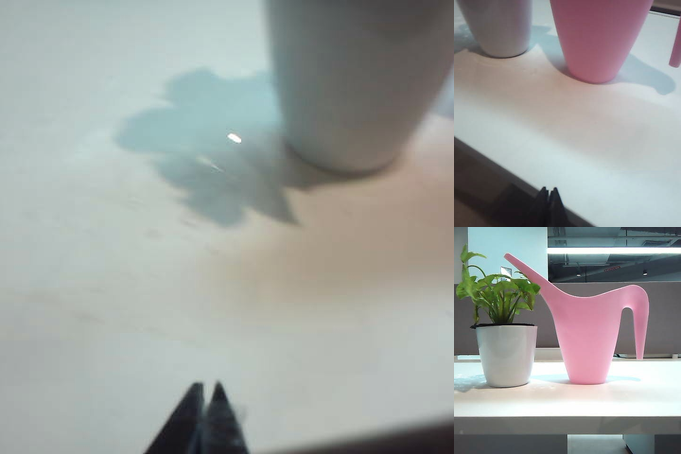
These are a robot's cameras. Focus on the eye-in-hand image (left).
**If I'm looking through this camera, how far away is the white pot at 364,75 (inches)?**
8.7 inches.

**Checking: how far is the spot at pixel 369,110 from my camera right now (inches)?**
9.5 inches.

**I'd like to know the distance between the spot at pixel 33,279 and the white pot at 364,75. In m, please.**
0.206 metres.

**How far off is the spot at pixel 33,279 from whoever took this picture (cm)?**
23.8 centimetres.

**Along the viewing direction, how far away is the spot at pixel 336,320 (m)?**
0.216 metres.

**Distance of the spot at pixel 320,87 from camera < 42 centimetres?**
Yes.

